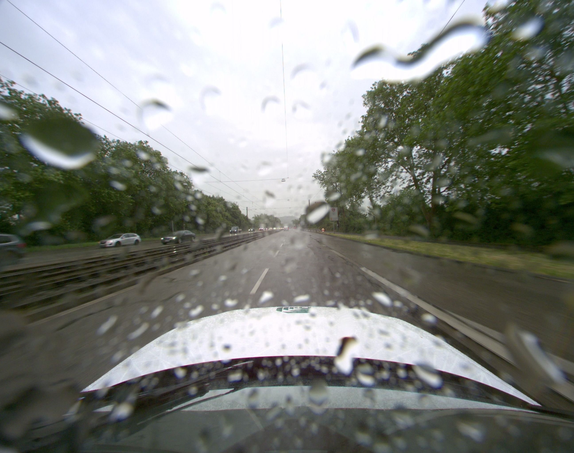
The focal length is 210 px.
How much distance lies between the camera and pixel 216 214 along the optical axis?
66.3 metres

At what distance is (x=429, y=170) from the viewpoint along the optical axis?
1984 centimetres

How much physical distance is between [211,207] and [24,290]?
63.7 meters

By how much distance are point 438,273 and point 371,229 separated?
2830 cm

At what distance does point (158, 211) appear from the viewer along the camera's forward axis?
1567 inches

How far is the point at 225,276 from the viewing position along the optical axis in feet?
21.9

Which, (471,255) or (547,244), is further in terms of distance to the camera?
(547,244)

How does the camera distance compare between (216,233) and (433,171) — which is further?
(216,233)

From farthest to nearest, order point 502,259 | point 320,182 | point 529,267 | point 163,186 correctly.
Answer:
point 320,182, point 163,186, point 502,259, point 529,267

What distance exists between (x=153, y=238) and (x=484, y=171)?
49.7 metres

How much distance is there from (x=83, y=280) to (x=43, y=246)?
10304 millimetres

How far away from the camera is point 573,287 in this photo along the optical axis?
531 cm

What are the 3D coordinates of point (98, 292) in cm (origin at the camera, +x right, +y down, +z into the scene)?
(-446, 153, 498)

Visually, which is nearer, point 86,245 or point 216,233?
point 86,245

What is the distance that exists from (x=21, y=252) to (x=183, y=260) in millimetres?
9710

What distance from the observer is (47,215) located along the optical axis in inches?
860

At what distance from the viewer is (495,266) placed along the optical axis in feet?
25.2

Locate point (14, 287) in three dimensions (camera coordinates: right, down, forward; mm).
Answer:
(-8376, 1856, 6518)

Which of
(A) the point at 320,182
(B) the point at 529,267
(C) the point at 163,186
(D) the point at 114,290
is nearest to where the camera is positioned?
(D) the point at 114,290

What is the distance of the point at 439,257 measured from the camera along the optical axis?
1003 centimetres

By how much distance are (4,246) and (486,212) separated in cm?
3064

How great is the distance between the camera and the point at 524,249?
10.9 meters

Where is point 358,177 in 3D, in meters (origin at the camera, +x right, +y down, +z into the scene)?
(7.64, -5.38, 24.42)
